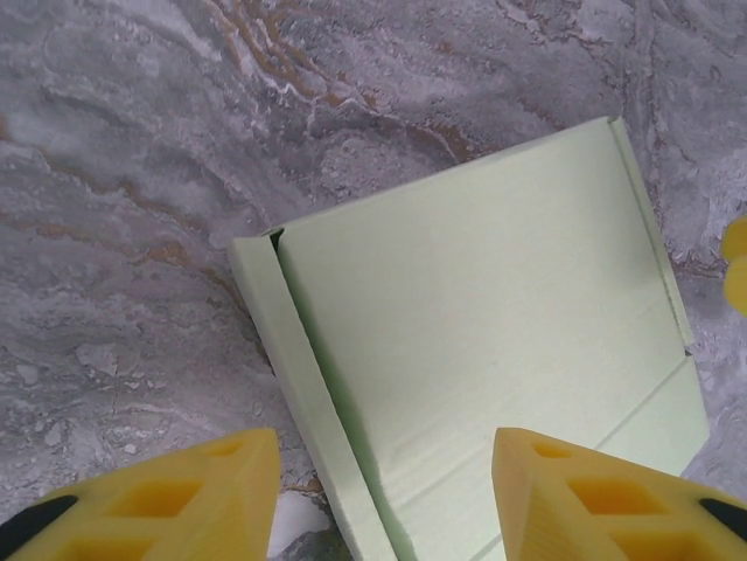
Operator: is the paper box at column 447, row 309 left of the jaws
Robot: no
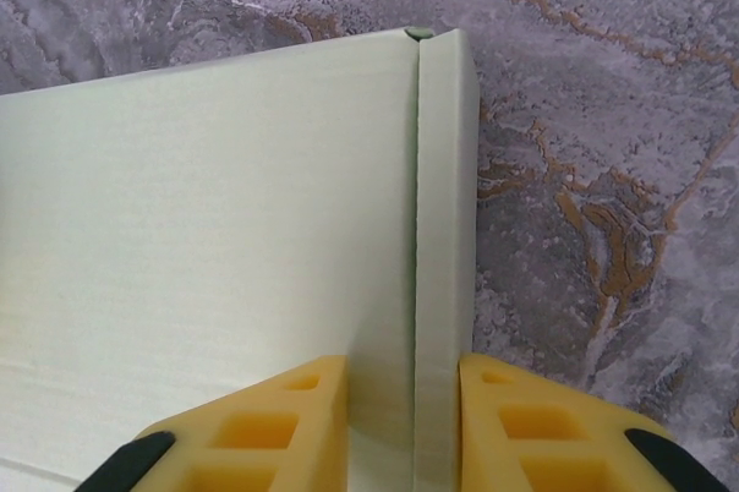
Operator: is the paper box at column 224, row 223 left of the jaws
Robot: yes
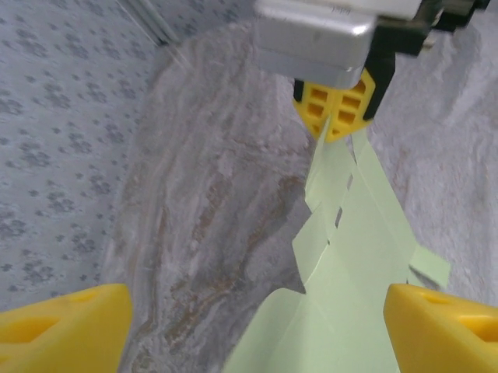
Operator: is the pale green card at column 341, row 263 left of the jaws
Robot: no
